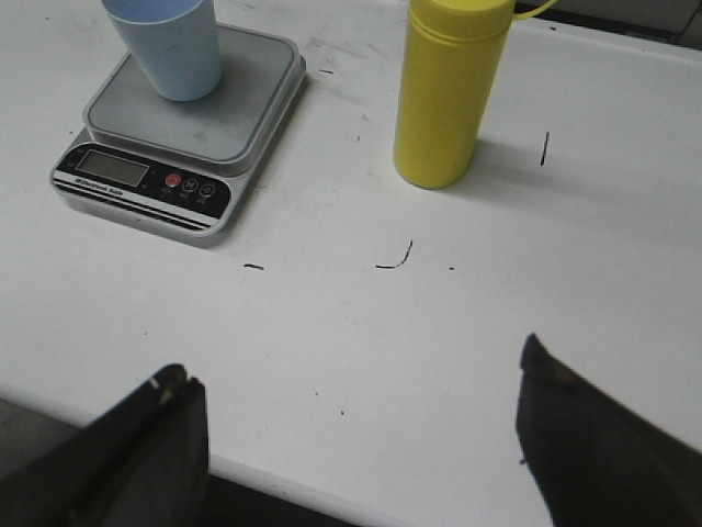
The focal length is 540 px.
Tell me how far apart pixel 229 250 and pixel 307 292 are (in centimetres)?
7.0

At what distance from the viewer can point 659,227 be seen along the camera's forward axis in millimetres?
425

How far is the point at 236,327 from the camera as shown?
1.254 ft

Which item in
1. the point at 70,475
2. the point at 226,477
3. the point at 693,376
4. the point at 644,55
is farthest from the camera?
the point at 644,55

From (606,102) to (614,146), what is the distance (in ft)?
0.169

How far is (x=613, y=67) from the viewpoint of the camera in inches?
20.18

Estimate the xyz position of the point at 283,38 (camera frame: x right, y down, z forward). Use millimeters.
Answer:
(-56, -184, 472)

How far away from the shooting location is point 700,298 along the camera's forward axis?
1.293ft

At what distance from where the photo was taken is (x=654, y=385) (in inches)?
14.26

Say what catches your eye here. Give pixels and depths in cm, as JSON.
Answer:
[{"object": "bottle", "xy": [444, 92], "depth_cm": 34.1}]

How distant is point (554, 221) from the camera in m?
0.428

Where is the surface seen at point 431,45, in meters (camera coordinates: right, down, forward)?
(0.050, -0.122, 0.322)

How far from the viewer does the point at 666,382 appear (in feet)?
1.191

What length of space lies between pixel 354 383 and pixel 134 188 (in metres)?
0.223

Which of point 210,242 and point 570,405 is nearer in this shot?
point 570,405

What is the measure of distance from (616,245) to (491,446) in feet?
0.612

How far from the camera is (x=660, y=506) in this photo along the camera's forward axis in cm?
6.5

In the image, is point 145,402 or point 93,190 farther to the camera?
point 93,190
